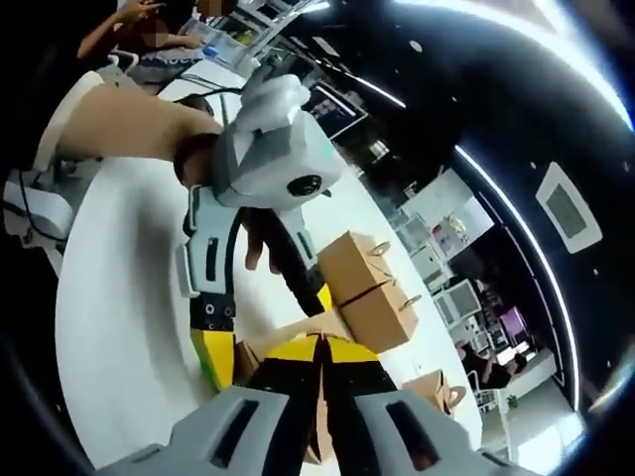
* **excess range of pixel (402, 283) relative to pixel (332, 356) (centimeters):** 59.0
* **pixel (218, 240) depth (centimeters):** 11.5
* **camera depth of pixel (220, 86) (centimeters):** 58.6
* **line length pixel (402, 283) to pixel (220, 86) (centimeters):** 100.9
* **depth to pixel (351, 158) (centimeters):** 512.0
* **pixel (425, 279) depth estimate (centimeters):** 290.4
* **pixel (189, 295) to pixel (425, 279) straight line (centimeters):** 330.8
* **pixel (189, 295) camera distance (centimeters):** 9.8
